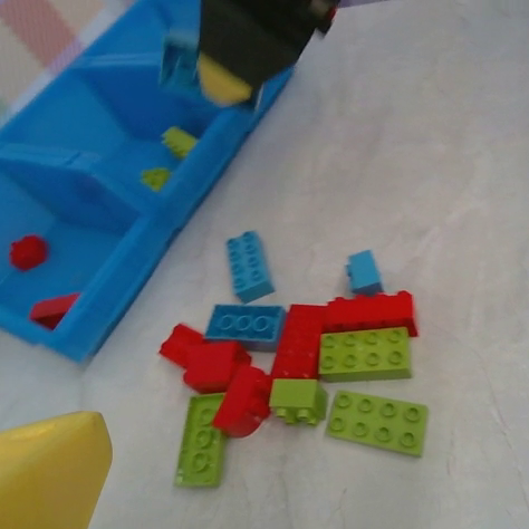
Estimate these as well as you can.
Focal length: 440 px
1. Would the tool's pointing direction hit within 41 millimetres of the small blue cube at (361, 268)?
No.
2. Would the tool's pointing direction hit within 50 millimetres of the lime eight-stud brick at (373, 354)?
No.
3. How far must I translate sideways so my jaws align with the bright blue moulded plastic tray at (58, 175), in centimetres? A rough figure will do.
26 centimetres to the left.
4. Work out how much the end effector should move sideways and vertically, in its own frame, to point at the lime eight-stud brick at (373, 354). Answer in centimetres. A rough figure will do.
3 centimetres to the right, then 11 centimetres down.
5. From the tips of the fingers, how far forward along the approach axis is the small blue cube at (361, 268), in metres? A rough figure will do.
0.23 metres.
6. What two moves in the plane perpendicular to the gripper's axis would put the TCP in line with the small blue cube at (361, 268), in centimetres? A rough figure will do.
3 centimetres to the right, then 7 centimetres down.
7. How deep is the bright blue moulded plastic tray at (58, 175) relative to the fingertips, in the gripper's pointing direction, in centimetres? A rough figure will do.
35 centimetres.
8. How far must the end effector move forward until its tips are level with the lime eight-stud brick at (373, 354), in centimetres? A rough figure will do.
18 centimetres.
